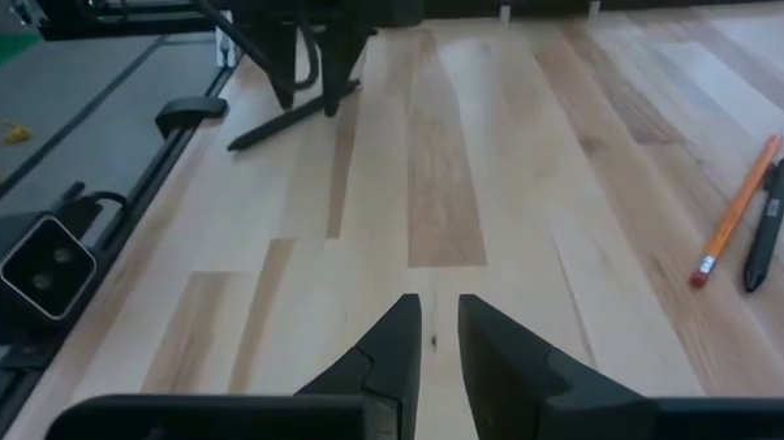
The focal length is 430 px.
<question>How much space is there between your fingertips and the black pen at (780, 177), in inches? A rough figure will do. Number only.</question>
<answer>12</answer>
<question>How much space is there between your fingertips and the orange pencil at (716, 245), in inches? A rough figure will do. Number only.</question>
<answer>9</answer>
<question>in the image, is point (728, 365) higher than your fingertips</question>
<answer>no</answer>
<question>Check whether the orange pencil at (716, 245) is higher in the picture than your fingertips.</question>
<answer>yes</answer>
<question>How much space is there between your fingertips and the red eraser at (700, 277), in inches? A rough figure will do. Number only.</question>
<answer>8</answer>
